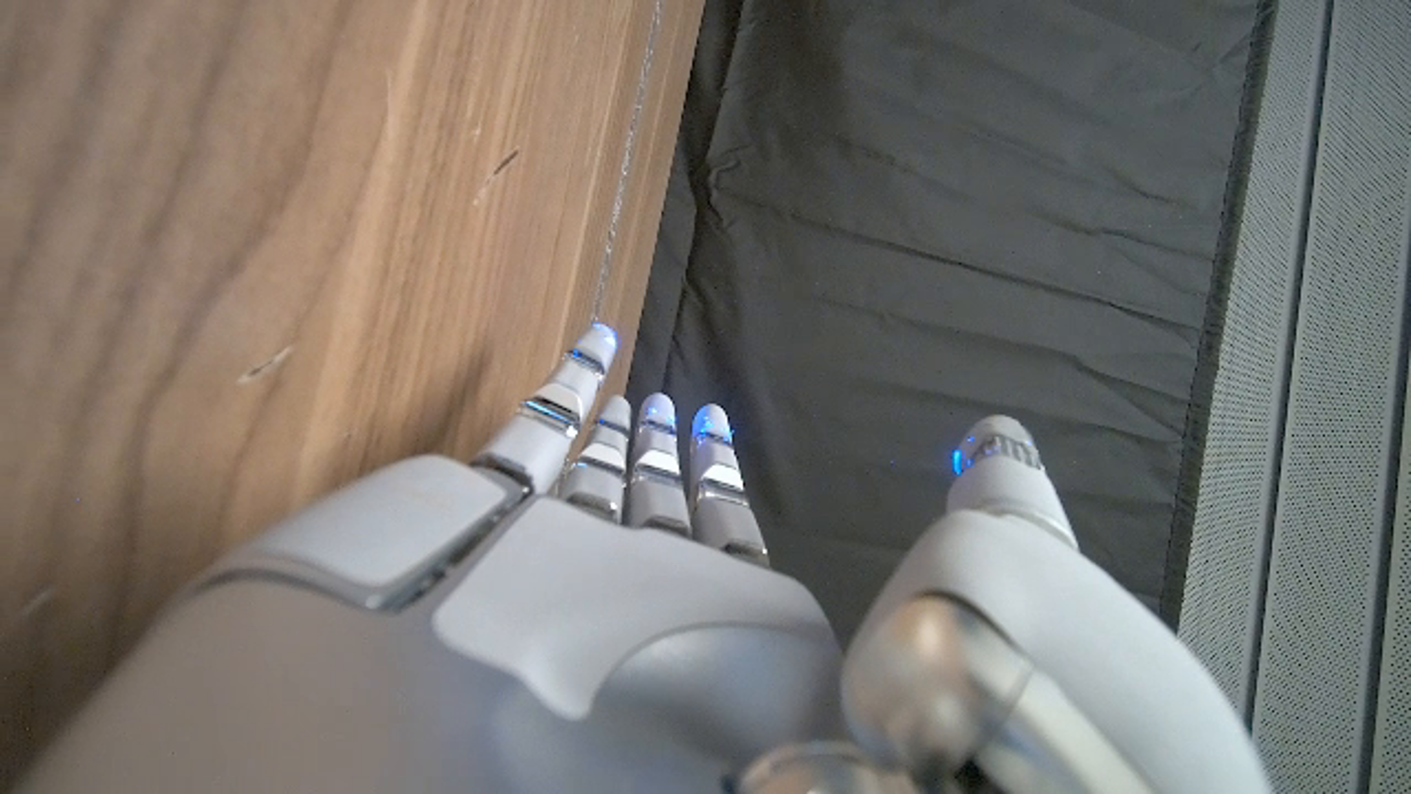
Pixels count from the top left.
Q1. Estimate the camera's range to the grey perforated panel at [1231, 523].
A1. 1188 millimetres

